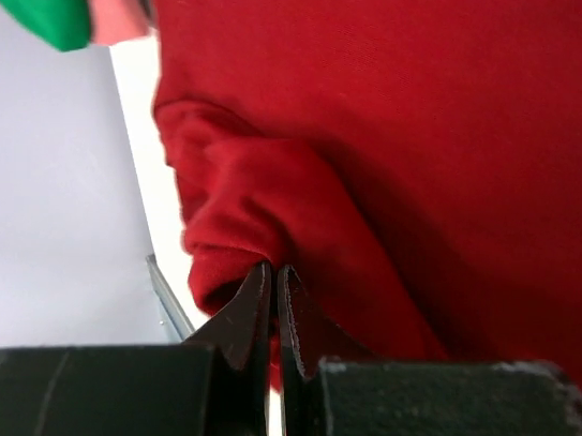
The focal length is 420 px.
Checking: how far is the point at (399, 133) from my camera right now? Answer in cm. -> It's about 14.0cm away.
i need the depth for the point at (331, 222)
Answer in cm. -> About 14.9cm from the camera.
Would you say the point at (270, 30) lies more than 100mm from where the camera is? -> yes
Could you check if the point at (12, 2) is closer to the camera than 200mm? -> no
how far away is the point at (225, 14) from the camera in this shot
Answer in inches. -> That's 8.3in.
